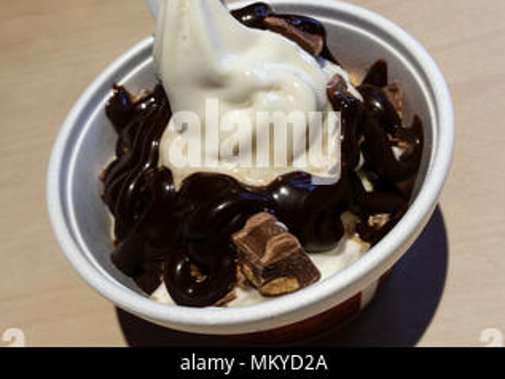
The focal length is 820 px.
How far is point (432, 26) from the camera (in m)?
0.304
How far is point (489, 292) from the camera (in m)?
0.235
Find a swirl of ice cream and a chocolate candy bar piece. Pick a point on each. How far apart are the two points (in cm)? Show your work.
Swirl of ice cream: pixel (233, 82), depth ≈ 21.7 cm
Chocolate candy bar piece: pixel (273, 257), depth ≈ 20.1 cm
Difference in the image plane ≈ 4.6 cm
Depth difference = 21.7 - 20.1 = 1.6 cm
Straight-line distance = sqrt(difference in the image plane^2 + depth difference^2) = sqrt(4.6^2 + 1.6^2) = 4.9 cm
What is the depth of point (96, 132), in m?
0.254
